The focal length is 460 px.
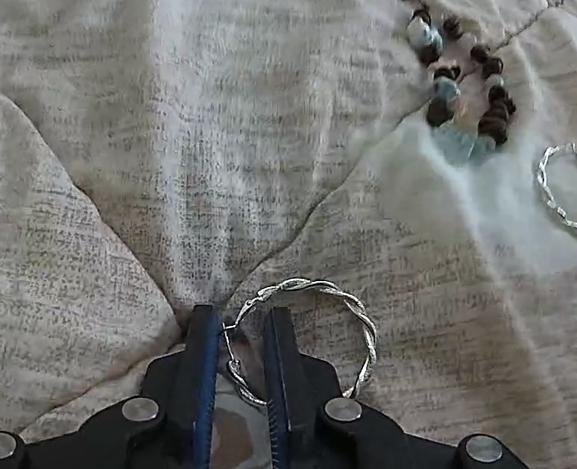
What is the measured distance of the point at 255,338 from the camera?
10.7 centimetres

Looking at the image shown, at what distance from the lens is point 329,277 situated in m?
0.12

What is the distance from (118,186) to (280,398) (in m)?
0.07

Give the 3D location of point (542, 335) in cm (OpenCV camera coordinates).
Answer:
(7.4, 3.0, 11.7)

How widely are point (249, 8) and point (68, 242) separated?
0.364 ft

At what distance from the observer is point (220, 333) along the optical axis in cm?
10.2

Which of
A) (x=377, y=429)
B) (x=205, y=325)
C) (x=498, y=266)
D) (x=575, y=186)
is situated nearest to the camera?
(x=377, y=429)

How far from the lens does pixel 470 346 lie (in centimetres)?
11.3

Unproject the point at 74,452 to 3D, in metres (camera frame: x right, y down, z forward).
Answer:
(-0.035, 0.038, 0.066)

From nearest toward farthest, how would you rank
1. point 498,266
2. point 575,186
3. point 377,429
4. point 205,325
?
point 377,429 < point 205,325 < point 498,266 < point 575,186

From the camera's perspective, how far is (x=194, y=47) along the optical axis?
14.1cm

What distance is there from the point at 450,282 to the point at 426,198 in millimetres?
26

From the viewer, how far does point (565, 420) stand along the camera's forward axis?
0.337 feet

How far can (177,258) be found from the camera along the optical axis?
0.355 feet

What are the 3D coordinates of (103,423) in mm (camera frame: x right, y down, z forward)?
(-31, 34, 71)

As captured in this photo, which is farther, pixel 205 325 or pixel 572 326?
pixel 572 326

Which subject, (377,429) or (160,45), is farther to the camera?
(160,45)

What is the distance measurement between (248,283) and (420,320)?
4.6 cm

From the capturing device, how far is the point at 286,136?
0.444 feet

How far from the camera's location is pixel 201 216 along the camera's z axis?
0.12m

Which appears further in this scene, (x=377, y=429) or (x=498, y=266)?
(x=498, y=266)

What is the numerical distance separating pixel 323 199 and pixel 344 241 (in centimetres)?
1.4
